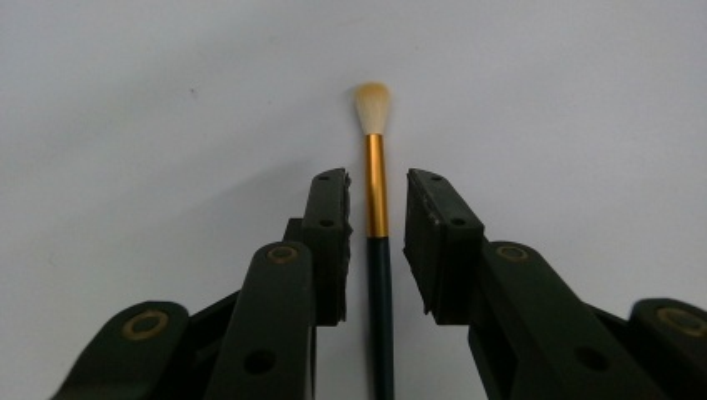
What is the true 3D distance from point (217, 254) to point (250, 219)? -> 1.7 cm
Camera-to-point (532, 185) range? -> 13.6 cm
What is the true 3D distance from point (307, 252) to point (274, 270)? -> 0.8 cm
